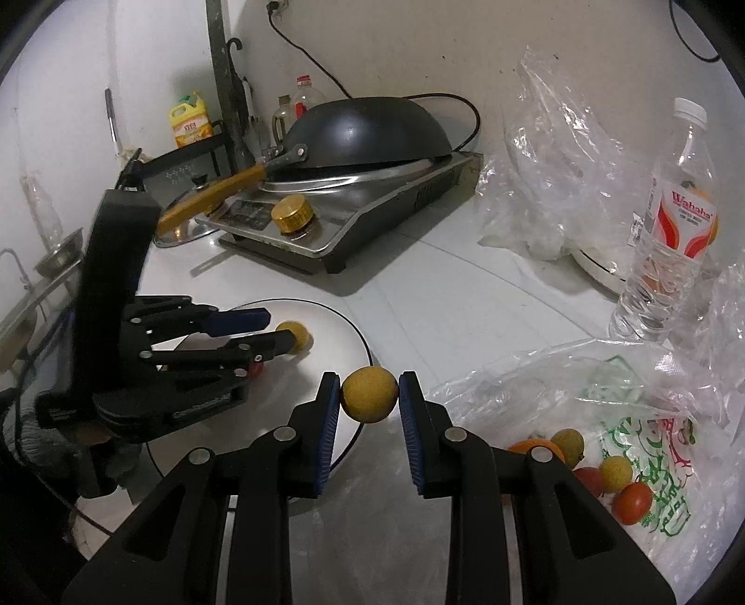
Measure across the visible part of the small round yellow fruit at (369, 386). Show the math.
Real size ≈ 2.5 cm
Edges: (369, 366), (369, 423)
Size in pixels = 423 - 366 = 57 px
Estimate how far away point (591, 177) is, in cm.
16.3
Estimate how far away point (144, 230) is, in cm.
7.9
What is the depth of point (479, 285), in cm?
28.0
